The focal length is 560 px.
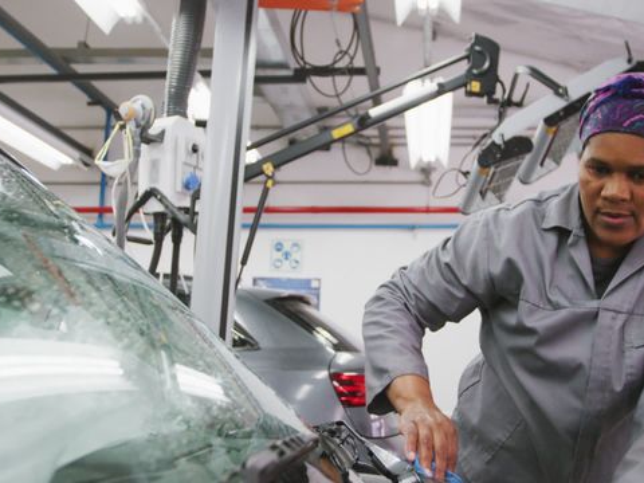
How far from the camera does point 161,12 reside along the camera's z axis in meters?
5.72

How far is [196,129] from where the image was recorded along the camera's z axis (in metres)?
2.42

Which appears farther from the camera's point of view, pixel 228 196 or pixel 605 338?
pixel 228 196

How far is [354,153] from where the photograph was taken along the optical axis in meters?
7.64

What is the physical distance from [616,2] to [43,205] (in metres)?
3.64

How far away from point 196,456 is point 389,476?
44 cm

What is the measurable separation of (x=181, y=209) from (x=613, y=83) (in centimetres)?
170

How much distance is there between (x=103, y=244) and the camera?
984 mm

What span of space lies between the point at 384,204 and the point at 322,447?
6.63 metres

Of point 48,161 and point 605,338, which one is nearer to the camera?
point 605,338

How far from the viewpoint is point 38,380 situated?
663 mm

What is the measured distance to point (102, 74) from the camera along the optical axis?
6.11m

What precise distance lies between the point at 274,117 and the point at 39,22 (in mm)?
2883

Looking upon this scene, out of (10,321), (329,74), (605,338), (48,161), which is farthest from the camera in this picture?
(48,161)

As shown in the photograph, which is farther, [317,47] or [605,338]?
[317,47]

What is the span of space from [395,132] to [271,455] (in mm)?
7017

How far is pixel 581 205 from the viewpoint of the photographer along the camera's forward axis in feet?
4.62

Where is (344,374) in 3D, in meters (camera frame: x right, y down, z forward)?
(0.11, 0.64, 2.67)

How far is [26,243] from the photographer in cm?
82

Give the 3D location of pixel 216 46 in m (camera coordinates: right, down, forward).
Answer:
(-0.42, -0.77, 2.24)

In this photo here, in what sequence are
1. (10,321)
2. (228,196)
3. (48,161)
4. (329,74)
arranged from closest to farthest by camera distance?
(10,321)
(228,196)
(329,74)
(48,161)

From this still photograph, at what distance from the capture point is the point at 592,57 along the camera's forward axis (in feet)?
18.4

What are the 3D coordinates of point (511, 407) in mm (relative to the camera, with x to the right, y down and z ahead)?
(502, 438, 1464)
